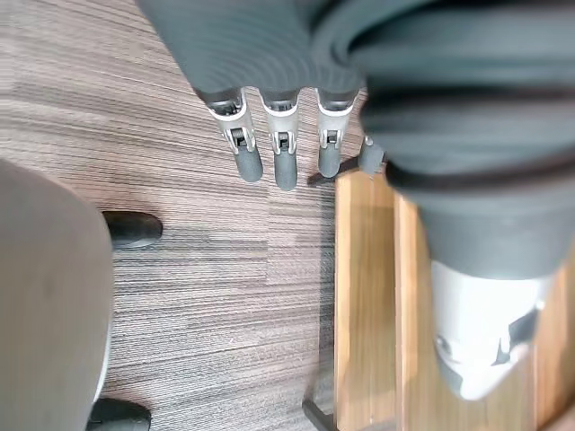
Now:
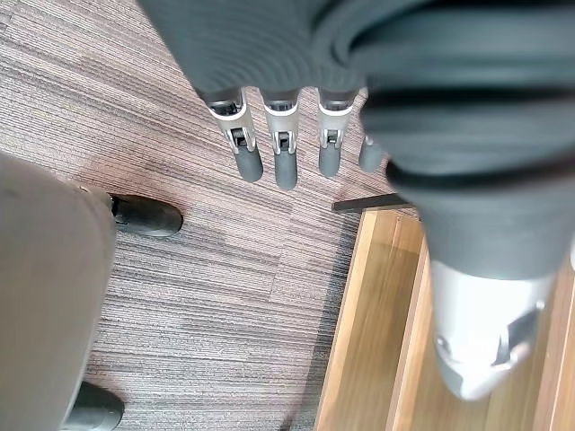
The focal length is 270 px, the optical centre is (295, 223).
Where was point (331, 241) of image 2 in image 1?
[312, 215]
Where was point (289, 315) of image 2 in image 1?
[289, 293]
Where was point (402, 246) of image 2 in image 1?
[379, 204]
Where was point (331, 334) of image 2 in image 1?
[331, 302]
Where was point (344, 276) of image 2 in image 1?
[332, 245]
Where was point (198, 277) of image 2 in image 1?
[191, 277]
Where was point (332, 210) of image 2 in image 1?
[308, 185]
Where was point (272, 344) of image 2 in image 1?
[279, 323]
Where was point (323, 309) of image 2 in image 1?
[320, 280]
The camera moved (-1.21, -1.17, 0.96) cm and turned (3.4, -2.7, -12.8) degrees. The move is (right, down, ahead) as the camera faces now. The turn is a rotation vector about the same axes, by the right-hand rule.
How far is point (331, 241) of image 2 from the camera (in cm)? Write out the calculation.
Match in image 1: (312, 215)
Lens distortion: small
With the camera's turn undone = (312, 215) rotated by (-3.4, 2.7, 12.8) degrees = (324, 236)
Shift in x = 324 − 331 = -7 px, too small to triangulate
Depth ≈ 64.1 cm
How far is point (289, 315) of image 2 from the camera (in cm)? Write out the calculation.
Match in image 1: (289, 293)
Lens distortion: small
With the camera's turn undone = (289, 293) rotated by (-3.4, 2.7, 12.8) degrees = (284, 308)
Shift in y = 308 − 315 = -7 px, too small to triangulate
Depth ≈ 59.8 cm
